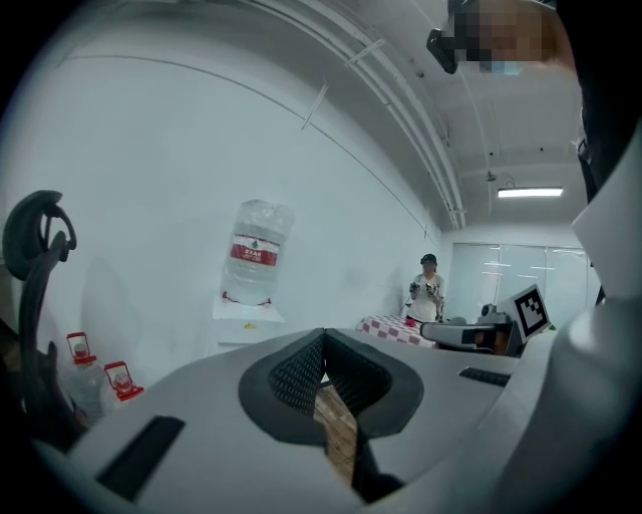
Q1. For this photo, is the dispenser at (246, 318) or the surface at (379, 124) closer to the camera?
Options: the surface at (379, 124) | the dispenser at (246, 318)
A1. the dispenser at (246, 318)

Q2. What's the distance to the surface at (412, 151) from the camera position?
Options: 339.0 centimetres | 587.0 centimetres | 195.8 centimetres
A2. 195.8 centimetres

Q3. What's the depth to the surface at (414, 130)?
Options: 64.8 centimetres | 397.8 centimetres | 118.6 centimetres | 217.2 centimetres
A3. 118.6 centimetres

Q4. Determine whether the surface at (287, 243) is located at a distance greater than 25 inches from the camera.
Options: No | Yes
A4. Yes

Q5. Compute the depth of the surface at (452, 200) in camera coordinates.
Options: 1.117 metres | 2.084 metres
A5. 2.084 metres

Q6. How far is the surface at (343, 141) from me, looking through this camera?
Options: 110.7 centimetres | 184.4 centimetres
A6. 110.7 centimetres

